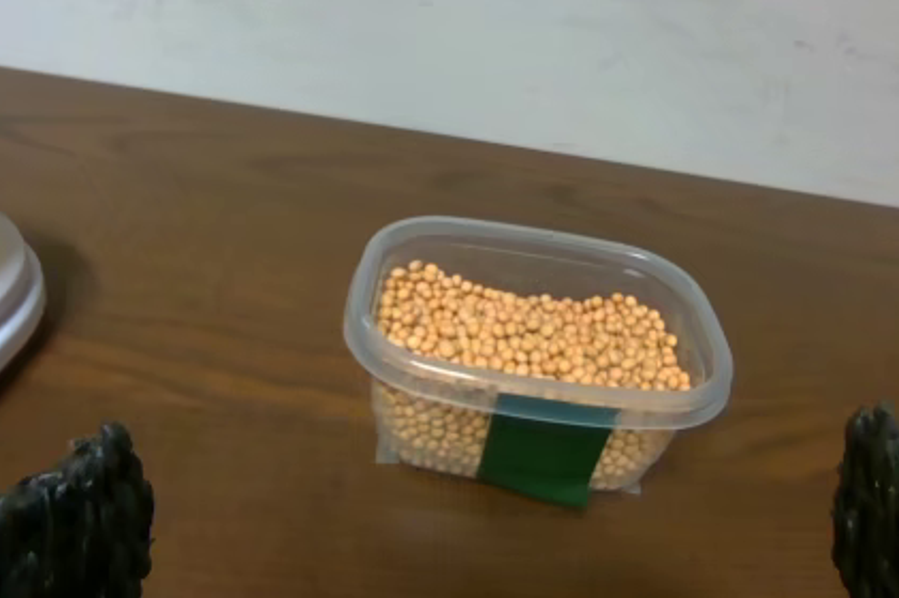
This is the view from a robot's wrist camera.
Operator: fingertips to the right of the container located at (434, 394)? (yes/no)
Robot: yes
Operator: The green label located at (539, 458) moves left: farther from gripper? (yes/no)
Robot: no
